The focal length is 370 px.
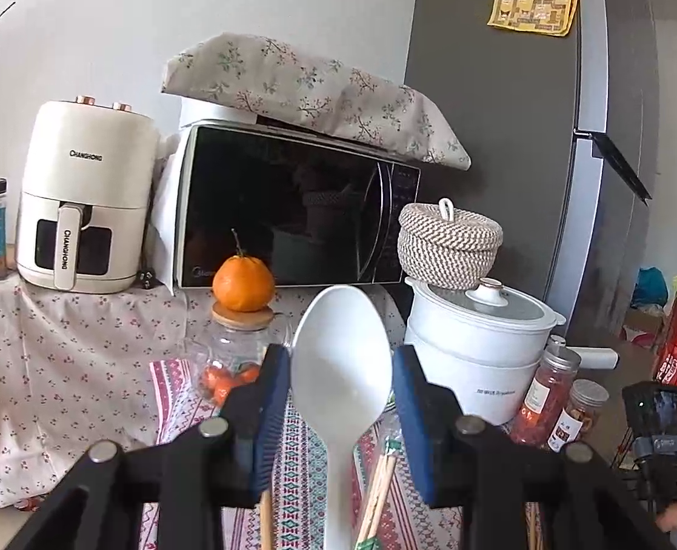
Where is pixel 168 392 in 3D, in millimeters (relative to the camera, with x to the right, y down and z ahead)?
(-271, 189, 533)

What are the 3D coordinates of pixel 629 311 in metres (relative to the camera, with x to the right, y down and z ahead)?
(2.037, 0.275, 2.020)

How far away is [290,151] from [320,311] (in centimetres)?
45.9

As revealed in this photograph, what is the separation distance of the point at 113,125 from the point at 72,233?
0.556 feet

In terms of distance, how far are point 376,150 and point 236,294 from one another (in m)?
0.368

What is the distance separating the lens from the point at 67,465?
40.3 cm

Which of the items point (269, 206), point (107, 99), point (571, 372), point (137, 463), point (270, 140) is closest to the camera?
point (137, 463)

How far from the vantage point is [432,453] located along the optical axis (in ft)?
0.242

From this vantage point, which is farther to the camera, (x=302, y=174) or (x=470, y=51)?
(x=470, y=51)

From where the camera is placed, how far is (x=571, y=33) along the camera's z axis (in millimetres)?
547

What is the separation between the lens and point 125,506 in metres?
0.059

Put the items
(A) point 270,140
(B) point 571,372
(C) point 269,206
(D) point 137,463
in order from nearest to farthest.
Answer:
1. (D) point 137,463
2. (B) point 571,372
3. (A) point 270,140
4. (C) point 269,206

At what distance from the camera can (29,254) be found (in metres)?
0.421

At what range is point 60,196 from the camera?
0.418 metres

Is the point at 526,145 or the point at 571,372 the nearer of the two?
the point at 571,372

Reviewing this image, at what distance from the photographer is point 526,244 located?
70.2cm

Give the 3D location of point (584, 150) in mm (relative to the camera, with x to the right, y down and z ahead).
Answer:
(478, -237, 579)

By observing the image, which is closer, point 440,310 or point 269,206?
point 440,310

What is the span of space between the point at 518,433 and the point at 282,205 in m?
0.500

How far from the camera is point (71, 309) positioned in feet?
1.506

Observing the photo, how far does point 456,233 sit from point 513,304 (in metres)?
0.147

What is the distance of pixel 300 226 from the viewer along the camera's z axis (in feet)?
2.005

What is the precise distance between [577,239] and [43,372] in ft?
3.176
